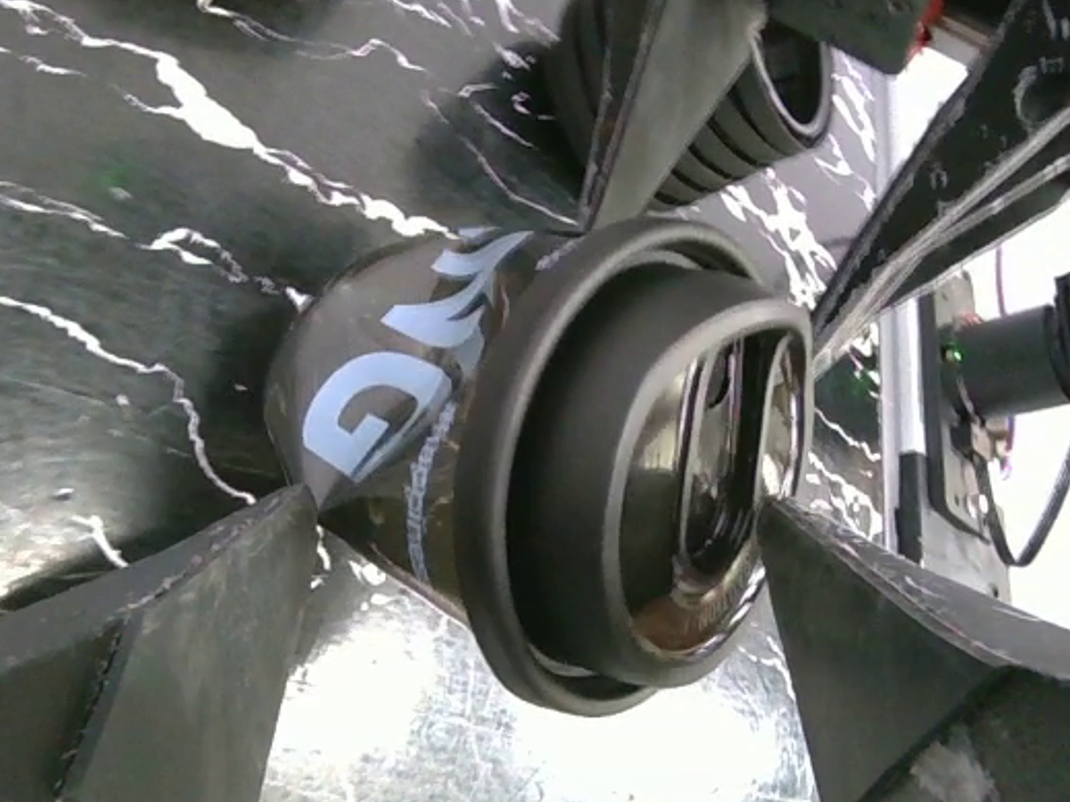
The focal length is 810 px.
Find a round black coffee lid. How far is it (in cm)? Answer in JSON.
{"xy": [640, 413], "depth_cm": 11.6}
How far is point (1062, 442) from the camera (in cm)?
65.6
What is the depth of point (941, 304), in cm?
51.3
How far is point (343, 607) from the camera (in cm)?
20.0
